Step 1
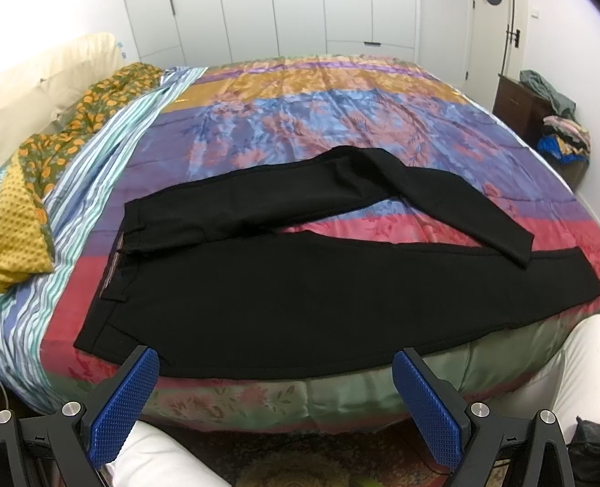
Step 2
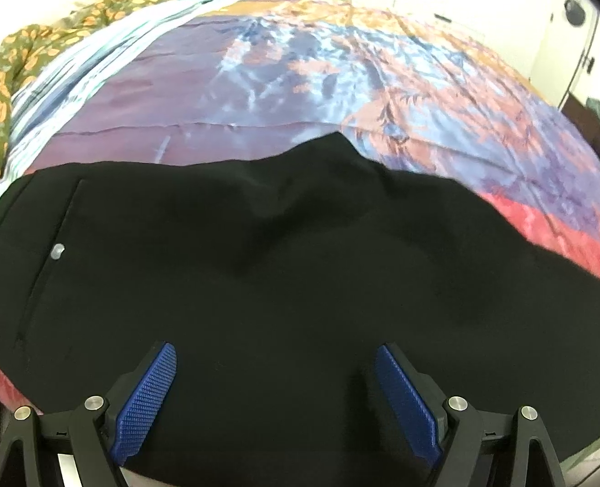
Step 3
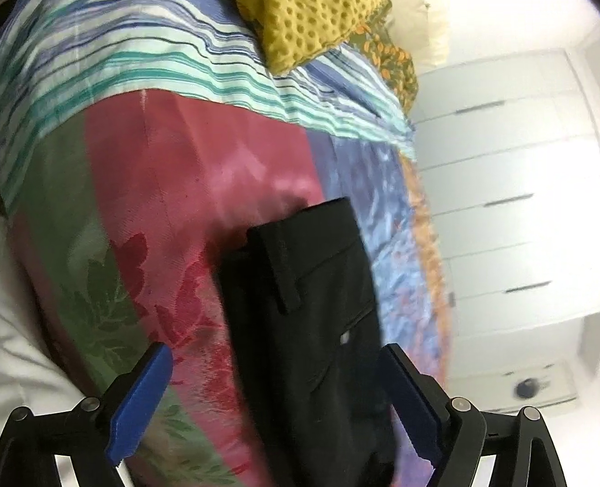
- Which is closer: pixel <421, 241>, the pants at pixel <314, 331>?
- The pants at pixel <314, 331> is nearer.
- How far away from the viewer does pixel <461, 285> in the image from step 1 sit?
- It's 31.6 centimeters away.
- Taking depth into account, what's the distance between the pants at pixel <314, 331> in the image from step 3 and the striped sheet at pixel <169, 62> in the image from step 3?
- Looks like 17.4 centimeters.
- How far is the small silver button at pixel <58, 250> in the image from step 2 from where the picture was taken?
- The small silver button at pixel <58, 250> in the image from step 2 sits about 12.6 centimeters away.
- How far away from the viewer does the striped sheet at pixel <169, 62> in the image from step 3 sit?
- About 12.4 centimeters from the camera.
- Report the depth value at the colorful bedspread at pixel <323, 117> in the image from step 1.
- It's roughly 68.4 centimeters from the lens.
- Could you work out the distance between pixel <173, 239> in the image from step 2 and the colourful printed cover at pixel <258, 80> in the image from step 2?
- Around 25.6 centimeters, point to point.
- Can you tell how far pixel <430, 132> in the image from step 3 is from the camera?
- Close to 185.2 centimeters.
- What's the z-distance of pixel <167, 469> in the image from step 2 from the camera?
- Maybe 7.9 centimeters.
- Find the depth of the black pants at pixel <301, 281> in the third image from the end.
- 33.8 centimeters.
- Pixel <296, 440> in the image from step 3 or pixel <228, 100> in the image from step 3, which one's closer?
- Pixel <296, 440> in the image from step 3, by the look of it.
